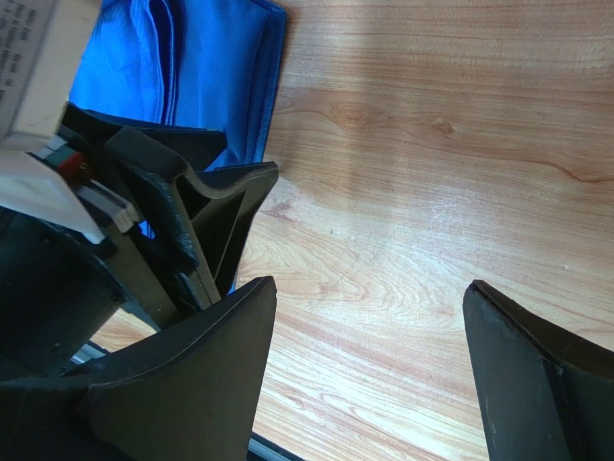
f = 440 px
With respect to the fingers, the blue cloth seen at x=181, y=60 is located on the left.
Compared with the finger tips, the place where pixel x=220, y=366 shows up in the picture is lower.
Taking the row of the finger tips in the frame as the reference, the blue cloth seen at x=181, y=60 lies above it.
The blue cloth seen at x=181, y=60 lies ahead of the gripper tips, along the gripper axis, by 15.6cm.
